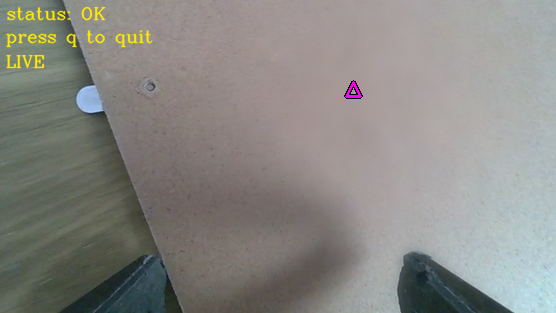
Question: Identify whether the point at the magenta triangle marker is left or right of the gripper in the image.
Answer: right

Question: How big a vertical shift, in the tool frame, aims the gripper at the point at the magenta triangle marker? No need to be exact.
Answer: up: 3 centimeters

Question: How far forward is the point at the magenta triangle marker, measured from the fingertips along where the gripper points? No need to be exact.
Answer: roughly 6 centimeters

